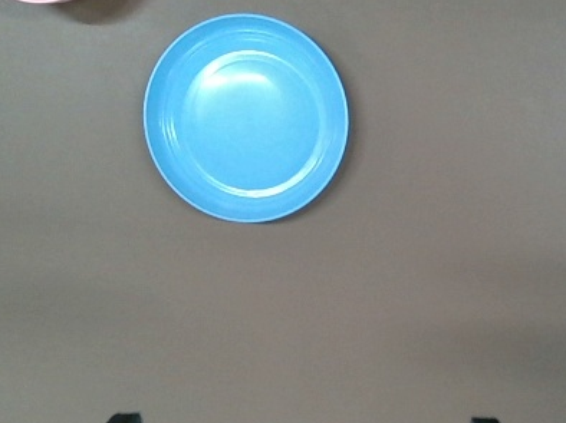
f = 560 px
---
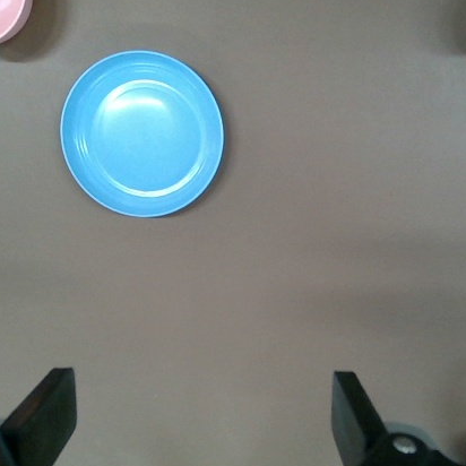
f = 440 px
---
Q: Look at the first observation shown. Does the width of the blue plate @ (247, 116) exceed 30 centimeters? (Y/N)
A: N
